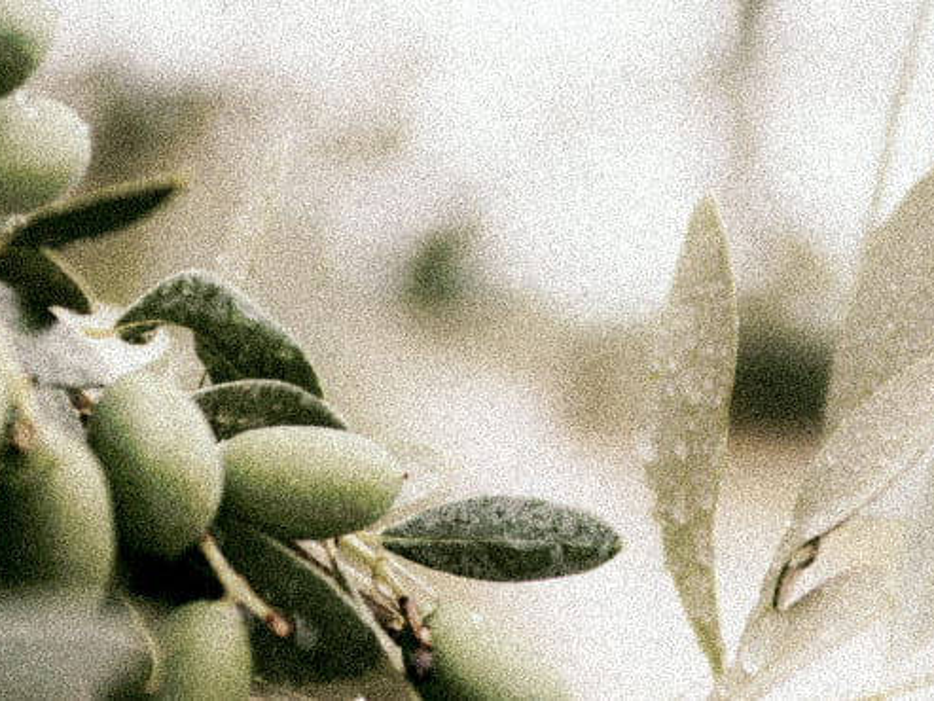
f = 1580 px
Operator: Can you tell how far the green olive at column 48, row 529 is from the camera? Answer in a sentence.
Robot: The distance from the camera to the green olive at column 48, row 529 is 150 millimeters.
